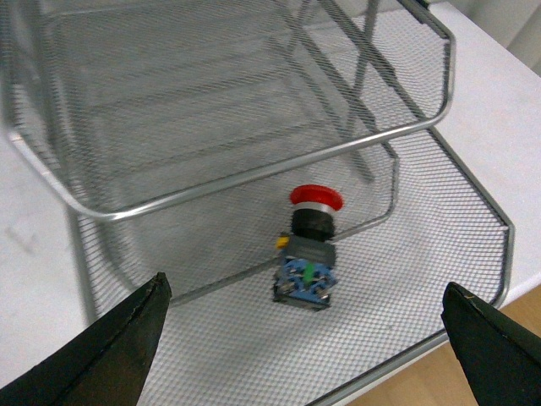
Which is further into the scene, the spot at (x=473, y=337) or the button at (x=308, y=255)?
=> Probably the button at (x=308, y=255).
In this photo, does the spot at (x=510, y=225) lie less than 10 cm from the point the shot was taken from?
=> No.
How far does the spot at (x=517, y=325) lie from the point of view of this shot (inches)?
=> 3.2 in.
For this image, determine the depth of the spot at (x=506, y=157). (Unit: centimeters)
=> Approximately 40.6 cm.
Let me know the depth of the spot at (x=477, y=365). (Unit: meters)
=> 0.085 m or so.
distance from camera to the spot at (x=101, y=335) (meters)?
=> Estimated at 0.074 m.
